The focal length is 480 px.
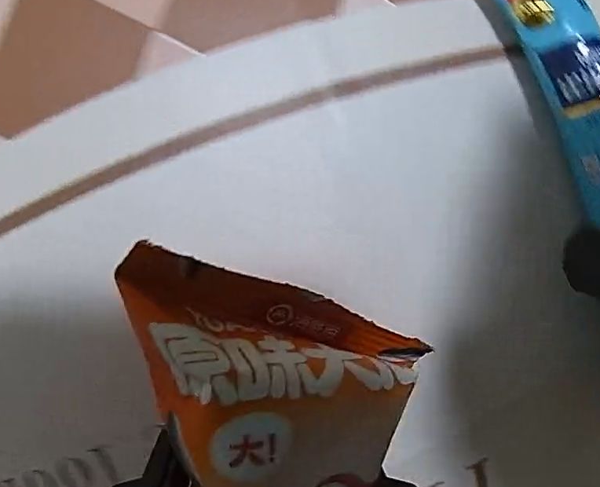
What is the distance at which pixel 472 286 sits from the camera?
15.2 cm

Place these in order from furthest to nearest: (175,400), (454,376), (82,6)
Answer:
1. (454,376)
2. (82,6)
3. (175,400)

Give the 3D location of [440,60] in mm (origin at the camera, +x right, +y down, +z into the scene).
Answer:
(47, -62, 149)

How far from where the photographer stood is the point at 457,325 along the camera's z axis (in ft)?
0.49

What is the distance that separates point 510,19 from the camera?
0.464 feet

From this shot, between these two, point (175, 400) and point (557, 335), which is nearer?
point (175, 400)

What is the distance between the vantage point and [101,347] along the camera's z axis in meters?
0.13

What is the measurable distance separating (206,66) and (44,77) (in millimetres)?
50

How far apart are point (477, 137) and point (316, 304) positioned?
0.09m

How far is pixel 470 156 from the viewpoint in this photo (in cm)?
15.1

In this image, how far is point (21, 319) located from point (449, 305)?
13.5 cm

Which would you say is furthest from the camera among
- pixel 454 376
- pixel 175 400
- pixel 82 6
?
pixel 454 376

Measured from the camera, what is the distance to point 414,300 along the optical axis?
0.15 metres

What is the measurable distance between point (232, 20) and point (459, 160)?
0.273 ft

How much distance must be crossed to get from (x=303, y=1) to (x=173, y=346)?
0.381ft

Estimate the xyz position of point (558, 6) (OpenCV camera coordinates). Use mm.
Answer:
(92, -88, 140)

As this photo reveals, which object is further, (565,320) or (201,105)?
(565,320)

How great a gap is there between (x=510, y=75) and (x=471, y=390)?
11.1cm

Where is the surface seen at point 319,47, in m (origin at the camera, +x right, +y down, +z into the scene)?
(0.007, -0.061, 0.142)

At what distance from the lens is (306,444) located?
0.08 metres

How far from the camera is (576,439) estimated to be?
16.3cm

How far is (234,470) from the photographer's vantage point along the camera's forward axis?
74mm
